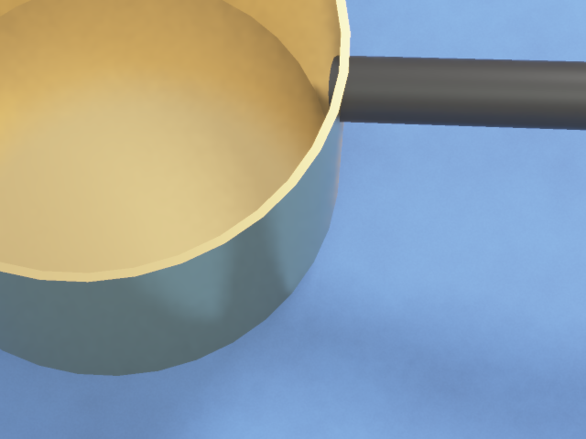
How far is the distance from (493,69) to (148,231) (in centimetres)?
15.4

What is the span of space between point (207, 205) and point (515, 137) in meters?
0.119

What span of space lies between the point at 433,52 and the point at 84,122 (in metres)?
0.136

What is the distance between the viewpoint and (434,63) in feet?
1.972

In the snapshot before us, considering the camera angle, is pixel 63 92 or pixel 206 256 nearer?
pixel 206 256

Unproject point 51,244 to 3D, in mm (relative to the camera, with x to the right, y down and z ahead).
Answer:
(-88, 9, 680)

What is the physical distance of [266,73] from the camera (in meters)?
0.708

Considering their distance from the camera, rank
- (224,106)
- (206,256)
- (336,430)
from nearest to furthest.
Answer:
1. (206,256)
2. (336,430)
3. (224,106)

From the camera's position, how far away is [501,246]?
2.237 feet

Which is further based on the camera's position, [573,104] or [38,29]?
[38,29]

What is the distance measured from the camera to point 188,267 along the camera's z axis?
22.95 inches

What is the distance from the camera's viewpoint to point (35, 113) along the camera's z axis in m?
0.702

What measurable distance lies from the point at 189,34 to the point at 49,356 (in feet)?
0.468

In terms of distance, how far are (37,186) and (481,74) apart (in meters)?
0.185

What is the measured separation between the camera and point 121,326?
0.615 metres

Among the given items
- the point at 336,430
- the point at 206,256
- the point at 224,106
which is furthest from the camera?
the point at 224,106

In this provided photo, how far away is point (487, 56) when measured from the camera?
2.343ft

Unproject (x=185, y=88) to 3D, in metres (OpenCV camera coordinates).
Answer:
(-0.041, -0.050, 0.705)

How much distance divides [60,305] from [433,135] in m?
0.174

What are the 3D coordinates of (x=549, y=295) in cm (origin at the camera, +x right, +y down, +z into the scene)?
(9.3, 2.8, 67.4)

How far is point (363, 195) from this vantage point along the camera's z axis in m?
0.691

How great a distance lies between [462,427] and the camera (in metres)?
0.654
